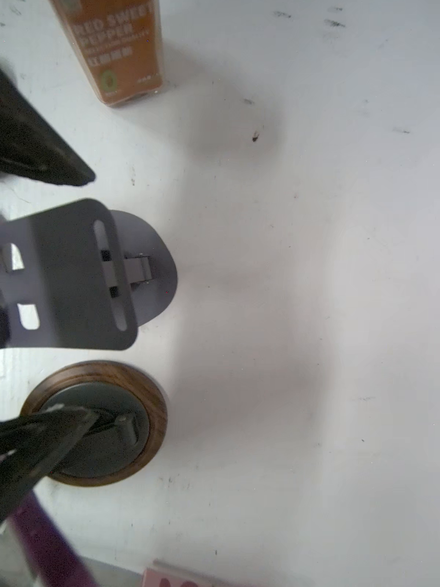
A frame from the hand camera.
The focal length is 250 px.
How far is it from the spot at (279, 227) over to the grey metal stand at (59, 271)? 14.0 cm
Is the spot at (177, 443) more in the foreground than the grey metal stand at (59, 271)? Nope
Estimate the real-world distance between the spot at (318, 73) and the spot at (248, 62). 4.9 cm
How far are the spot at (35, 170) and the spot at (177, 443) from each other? 19.4 cm
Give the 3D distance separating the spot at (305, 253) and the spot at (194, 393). 13.5 cm
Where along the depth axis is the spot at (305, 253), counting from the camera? 19.2 cm
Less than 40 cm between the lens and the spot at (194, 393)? Yep
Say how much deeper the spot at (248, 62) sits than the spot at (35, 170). 8.7 cm
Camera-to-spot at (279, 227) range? 18.8 cm
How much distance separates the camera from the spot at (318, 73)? 18.0 cm
